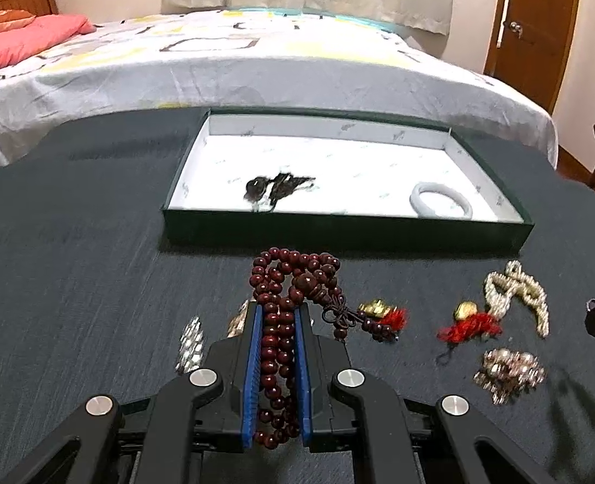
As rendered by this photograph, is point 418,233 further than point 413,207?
No

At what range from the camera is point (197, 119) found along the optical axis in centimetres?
46.9

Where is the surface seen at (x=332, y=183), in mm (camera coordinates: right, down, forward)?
(36, -59, 336)

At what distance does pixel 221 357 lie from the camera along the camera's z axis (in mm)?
85

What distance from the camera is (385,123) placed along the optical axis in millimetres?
408

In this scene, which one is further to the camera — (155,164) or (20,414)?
(155,164)

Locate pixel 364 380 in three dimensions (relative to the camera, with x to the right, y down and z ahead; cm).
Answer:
(1.6, 3.3, 7.5)

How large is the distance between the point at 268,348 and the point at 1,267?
26.4cm

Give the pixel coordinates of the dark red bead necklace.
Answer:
[278,353]

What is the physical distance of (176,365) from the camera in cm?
17.7

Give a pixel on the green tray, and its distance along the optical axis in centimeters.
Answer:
(333, 233), 25.1 centimeters

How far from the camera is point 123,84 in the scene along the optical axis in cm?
51.0

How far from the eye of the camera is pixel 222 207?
29.1 cm

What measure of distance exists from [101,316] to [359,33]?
124.5cm

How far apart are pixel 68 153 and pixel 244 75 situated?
318mm

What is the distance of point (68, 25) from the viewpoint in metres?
0.995

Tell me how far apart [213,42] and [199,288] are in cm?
67.8

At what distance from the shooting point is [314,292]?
12.5 cm
